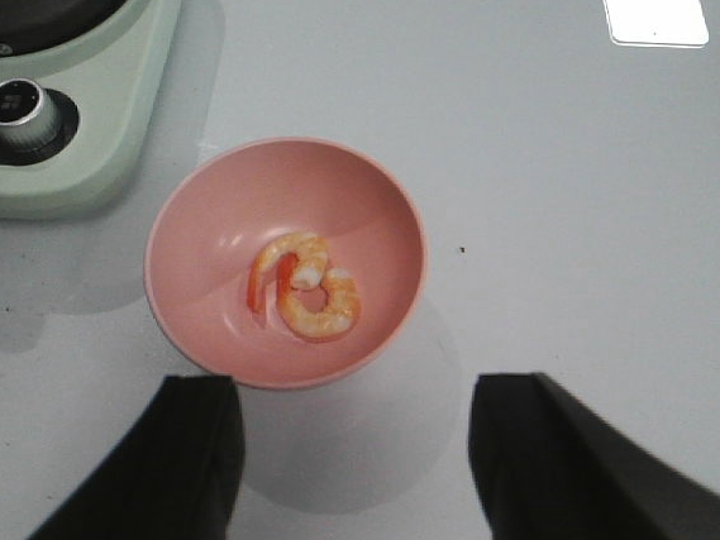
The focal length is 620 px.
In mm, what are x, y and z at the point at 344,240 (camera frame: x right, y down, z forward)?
(-8, -16, 347)

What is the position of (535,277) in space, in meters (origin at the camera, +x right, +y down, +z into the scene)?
(0.100, 0.004, 0.358)

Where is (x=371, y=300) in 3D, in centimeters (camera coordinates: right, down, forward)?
(0.6, 1.6, 33.2)

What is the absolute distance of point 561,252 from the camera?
1.201ft

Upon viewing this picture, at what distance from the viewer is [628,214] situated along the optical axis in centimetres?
37.9

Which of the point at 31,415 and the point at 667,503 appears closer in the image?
the point at 667,503

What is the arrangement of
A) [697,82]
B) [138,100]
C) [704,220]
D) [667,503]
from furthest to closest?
[697,82] > [704,220] > [138,100] > [667,503]

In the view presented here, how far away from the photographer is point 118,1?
1.194ft

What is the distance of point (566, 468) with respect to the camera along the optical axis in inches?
3.47

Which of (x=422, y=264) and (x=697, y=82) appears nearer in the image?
(x=422, y=264)

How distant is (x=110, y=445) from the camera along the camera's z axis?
312 millimetres

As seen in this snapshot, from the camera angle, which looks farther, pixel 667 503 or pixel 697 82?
pixel 697 82

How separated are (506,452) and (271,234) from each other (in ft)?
0.89

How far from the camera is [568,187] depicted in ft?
1.27

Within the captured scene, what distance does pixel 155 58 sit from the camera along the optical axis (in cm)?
36.0

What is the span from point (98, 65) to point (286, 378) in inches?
8.16

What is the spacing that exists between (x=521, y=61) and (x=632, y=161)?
103 millimetres

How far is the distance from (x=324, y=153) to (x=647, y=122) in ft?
0.74

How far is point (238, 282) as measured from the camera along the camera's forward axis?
34.2 centimetres

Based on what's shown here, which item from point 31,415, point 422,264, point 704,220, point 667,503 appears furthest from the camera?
point 704,220

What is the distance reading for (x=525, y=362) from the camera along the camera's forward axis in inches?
13.22

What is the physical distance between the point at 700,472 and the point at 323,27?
14.10 inches

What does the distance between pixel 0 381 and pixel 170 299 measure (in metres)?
0.11
